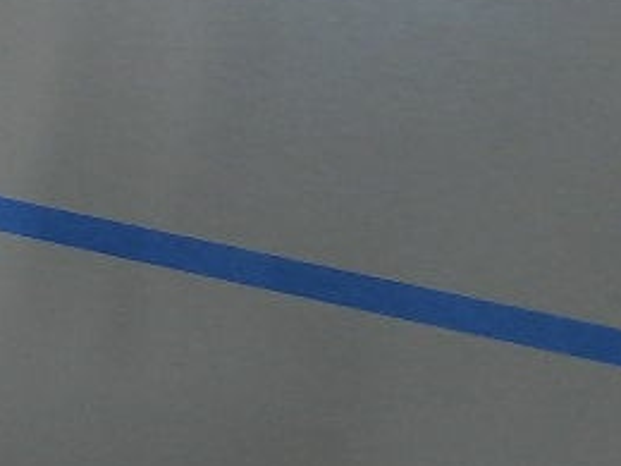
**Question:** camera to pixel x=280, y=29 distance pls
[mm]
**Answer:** 326 mm

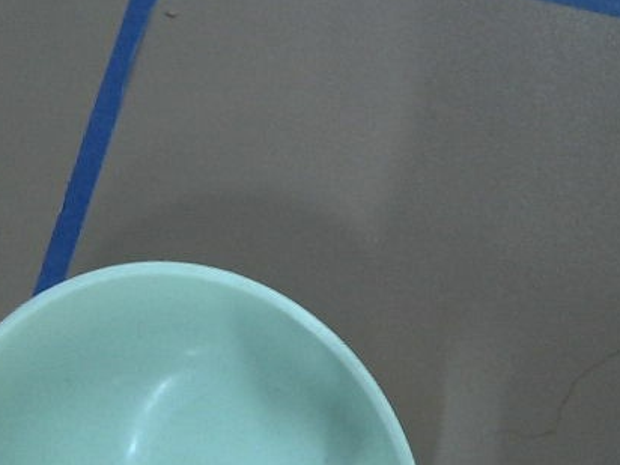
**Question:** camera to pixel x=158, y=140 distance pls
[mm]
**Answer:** 238 mm

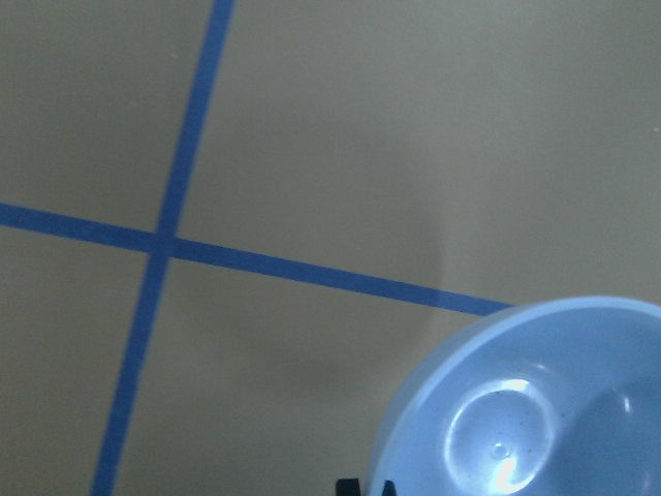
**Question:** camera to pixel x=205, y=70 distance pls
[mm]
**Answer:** 231 mm

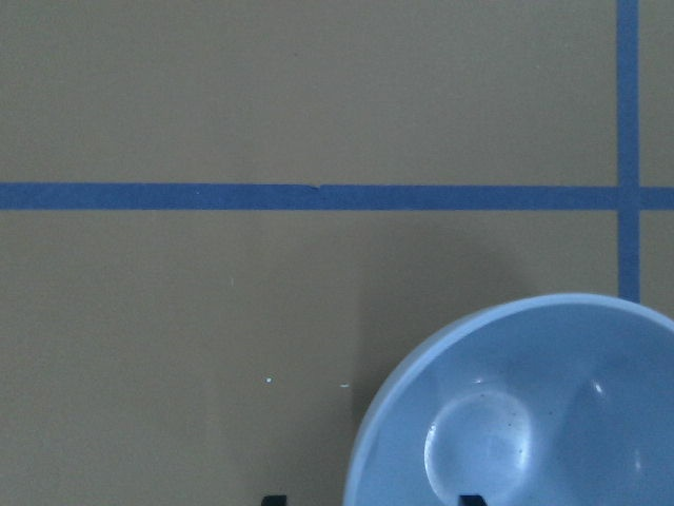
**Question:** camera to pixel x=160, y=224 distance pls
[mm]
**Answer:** 183 mm

